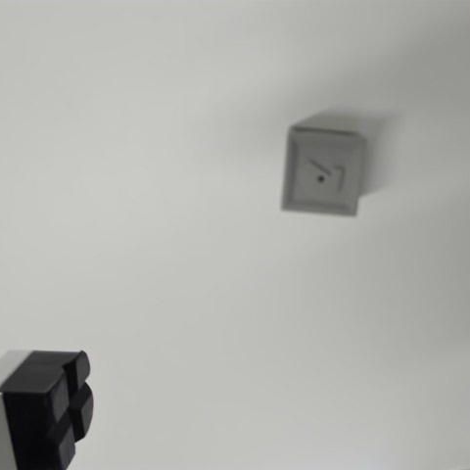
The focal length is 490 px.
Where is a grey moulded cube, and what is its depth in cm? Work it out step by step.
Location: (324, 159)
Opposite edges: (286, 168), (361, 175)
Apparent size = √((361 − 286)² + (175 − 168)²) = 75 px
Actual size ≈ 5.2 cm
Distance from the camera = focal length × actual size ÷ apparent size = 490 × 5.2 ÷ 75 = 34.0 cm
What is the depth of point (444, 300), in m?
0.420
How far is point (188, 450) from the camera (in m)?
0.467
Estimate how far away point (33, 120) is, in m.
0.382
